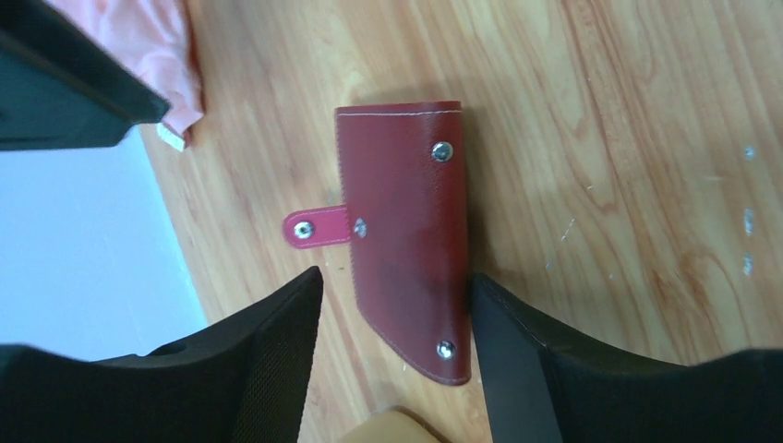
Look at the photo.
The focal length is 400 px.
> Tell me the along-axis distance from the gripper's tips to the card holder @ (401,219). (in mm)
~18 mm.
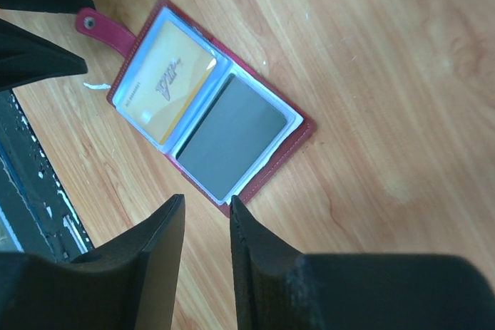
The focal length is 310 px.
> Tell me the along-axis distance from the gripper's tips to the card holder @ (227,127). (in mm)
~89 mm.
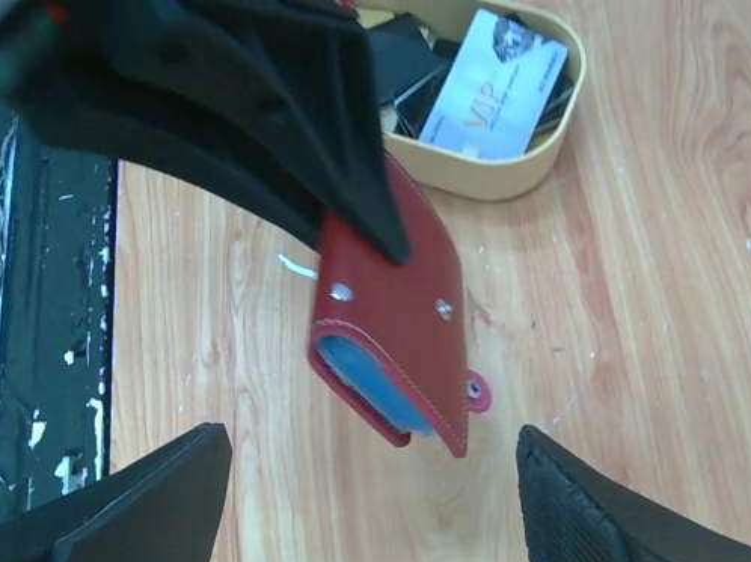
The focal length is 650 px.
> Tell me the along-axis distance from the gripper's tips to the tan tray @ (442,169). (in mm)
~215 mm.
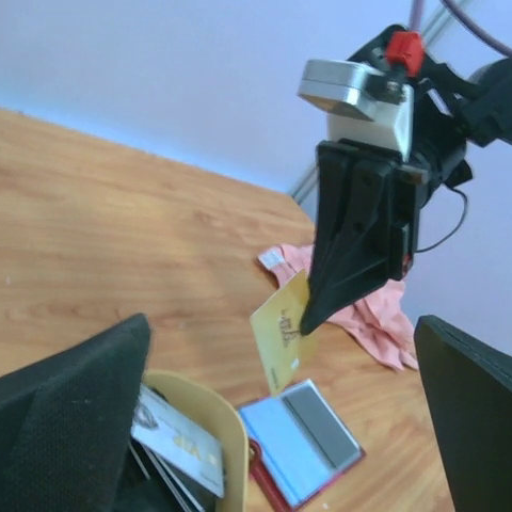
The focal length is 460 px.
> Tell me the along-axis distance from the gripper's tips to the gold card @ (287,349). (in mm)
~73 mm.
